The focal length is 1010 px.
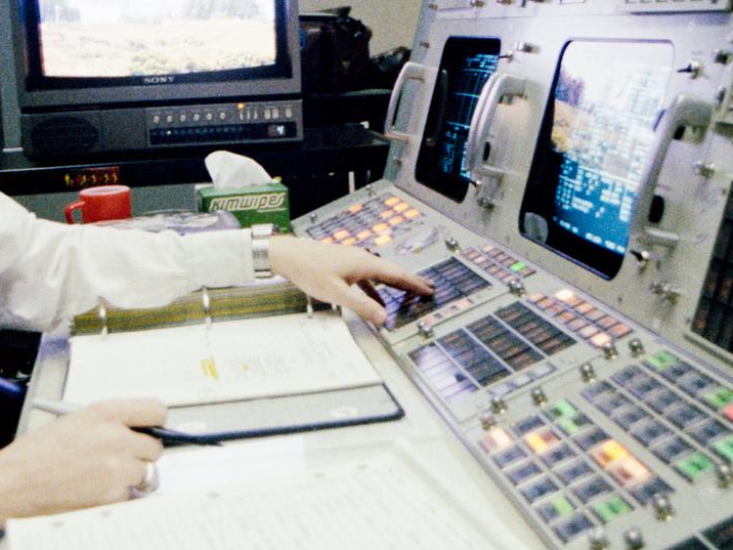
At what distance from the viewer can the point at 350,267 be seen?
1.30 metres

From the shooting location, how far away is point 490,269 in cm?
130

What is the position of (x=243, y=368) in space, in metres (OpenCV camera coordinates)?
(-0.14, 0.11, 1.17)

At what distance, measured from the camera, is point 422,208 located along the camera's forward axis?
1651mm

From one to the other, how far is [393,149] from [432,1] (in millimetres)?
279

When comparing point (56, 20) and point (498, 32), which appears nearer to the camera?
point (498, 32)

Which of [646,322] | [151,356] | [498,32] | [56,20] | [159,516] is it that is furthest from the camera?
[56,20]

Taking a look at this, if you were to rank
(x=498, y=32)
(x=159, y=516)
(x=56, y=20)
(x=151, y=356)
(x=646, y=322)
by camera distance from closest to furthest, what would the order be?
(x=159, y=516)
(x=646, y=322)
(x=151, y=356)
(x=498, y=32)
(x=56, y=20)

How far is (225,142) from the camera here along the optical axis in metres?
2.06

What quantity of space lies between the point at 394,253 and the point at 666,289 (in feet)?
1.96

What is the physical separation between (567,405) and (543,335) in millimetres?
154

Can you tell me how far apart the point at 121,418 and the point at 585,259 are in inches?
21.5

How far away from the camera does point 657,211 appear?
1.02 meters

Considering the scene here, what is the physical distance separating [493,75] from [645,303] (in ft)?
1.86

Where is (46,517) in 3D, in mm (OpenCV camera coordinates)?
(-263, 198, 827)

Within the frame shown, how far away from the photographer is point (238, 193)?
1.66 m

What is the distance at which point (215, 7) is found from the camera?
2.06m

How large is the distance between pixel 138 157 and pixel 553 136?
105cm

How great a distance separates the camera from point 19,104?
2.03 metres

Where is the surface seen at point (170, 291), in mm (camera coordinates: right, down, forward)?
(-265, 21, 1358)

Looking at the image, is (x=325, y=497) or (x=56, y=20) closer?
(x=325, y=497)

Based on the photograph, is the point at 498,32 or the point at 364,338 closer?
the point at 364,338

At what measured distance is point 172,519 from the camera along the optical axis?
31.9 inches
